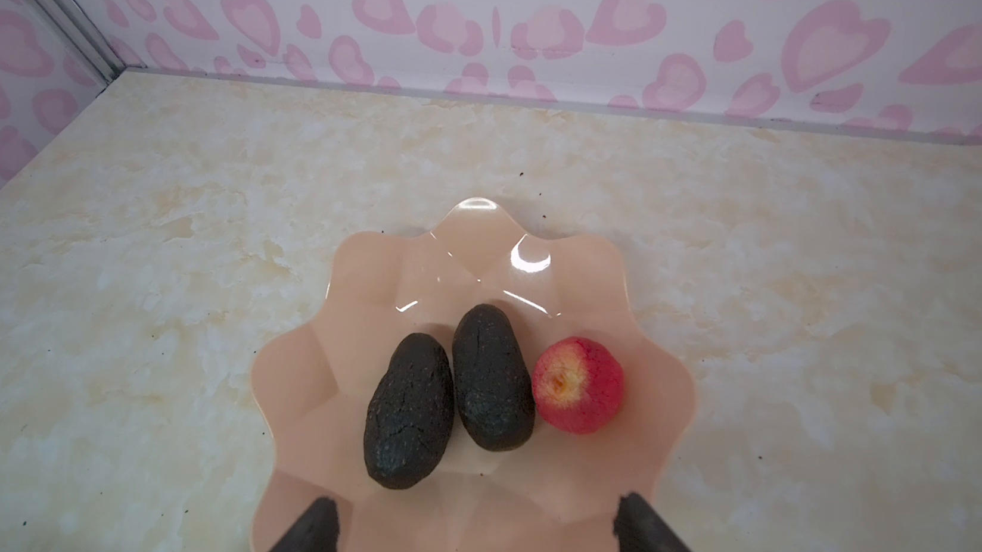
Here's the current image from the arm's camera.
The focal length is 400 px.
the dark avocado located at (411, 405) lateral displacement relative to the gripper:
Left: 0.034 m.
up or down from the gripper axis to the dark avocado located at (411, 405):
Down.
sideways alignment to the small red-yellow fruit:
Right: 0.059 m.
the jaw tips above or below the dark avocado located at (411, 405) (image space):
Below.
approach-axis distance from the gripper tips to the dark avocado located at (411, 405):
0.119 m.
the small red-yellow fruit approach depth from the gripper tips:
0.113 m.
